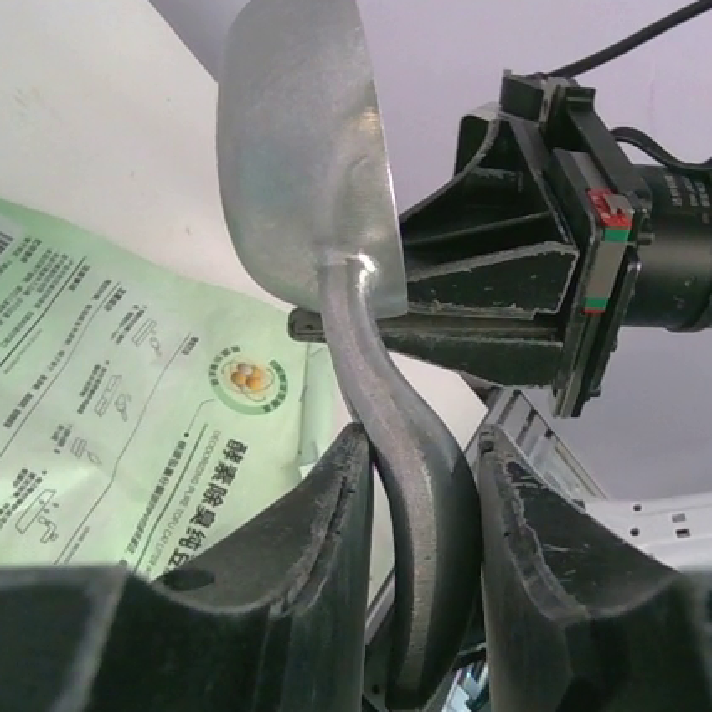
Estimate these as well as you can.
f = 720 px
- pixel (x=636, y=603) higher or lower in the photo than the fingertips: Lower
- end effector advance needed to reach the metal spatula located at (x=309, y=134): 5.7 centimeters
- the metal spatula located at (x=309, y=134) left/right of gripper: Left
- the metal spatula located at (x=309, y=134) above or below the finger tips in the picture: Above
